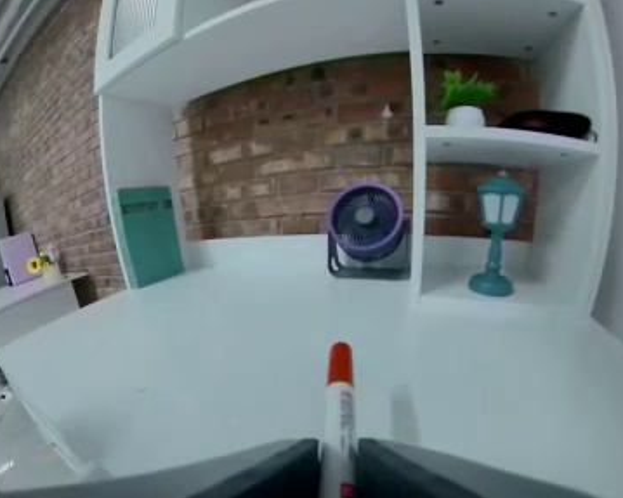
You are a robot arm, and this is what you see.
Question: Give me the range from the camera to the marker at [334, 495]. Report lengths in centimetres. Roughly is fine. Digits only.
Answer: 8

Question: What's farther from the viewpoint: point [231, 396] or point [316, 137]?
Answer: point [316, 137]

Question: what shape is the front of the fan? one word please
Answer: round

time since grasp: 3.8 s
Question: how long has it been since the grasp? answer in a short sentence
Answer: it's been 3.8 seconds since the grasp.

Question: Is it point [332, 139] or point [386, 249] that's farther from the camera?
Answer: point [332, 139]

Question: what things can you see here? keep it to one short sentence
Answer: there's a marker in the gripper, a fan, a lantern-style lamp, a potted plant, a dark case and a teal folder-like object on a white desk with shelves.

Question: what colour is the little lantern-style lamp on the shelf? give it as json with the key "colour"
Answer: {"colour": "teal"}

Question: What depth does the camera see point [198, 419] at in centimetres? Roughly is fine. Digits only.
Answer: 18

